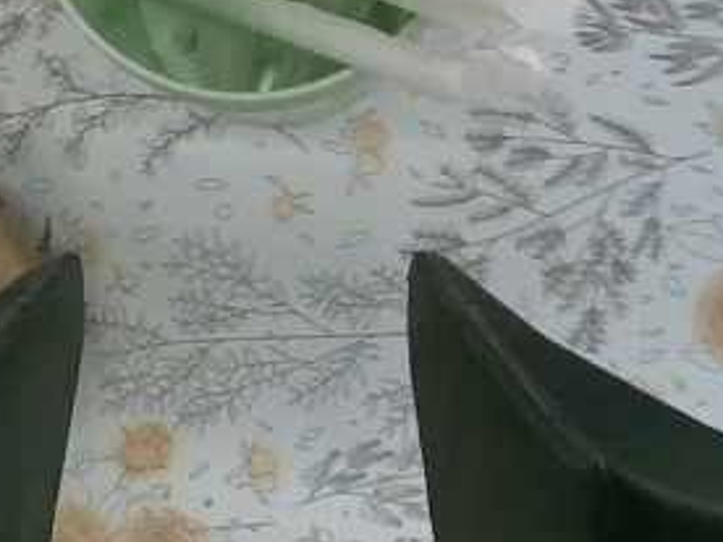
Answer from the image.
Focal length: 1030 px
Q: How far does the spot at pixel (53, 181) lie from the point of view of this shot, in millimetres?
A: Roughly 386 millimetres.
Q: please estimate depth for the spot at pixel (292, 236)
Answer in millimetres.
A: Approximately 392 millimetres.
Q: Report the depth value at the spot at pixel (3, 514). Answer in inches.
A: 4.0 inches, roughly.
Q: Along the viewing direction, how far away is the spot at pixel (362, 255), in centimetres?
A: Looks like 39.4 centimetres.
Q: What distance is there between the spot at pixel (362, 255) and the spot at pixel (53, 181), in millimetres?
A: Roughly 122 millimetres.
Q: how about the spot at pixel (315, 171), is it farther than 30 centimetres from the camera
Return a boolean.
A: true
